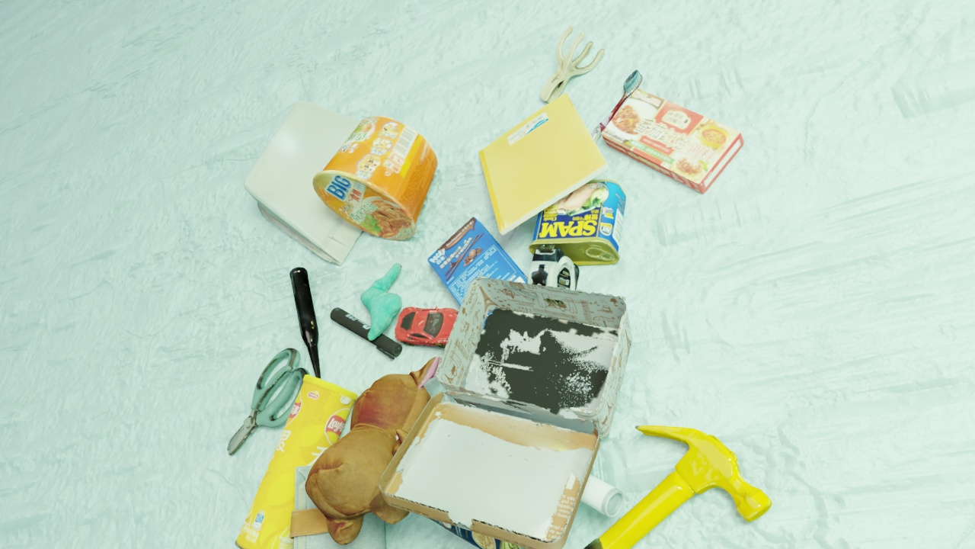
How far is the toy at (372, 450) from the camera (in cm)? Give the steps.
Edge pixels: (437, 357), (335, 541)
Actual size ≈ 23.0 cm
Apparent size = √((437 - 335)² + (541 - 357)²) = 210 px
Focal length ≈ 700 px
Distance from the camera = focal length × actual size / apparent size = 700 × 23.0 / 210 = 76.7 cm
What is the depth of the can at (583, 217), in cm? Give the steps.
Edge pixels: (536, 222), (622, 222)
Actual size ≈ 10.0 cm
Apparent size = 622 - 536 = 86 px
Distance from the camera = focal length × actual size / apparent size = 700 × 10.0 / 86 = 81.4 cm
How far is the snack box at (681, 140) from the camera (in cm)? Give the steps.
Edge pixels: (617, 108), (727, 164)
Actual size ≈ 14.4 cm
Apparent size = √((727 - 617)² + (164 - 108)²) = 123 px
Distance from the camera = focal length × actual size / apparent size = 700 × 14.4 / 123 = 82.0 cm
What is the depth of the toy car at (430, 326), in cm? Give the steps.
Edge pixels: (395, 322), (453, 326)
Actual size ≈ 7.1 cm
Apparent size = √((453 - 395)² + (326 - 322)²) = 58 px
Distance from the camera = focal length × actual size / apparent size = 700 × 7.1 / 58 = 85.7 cm
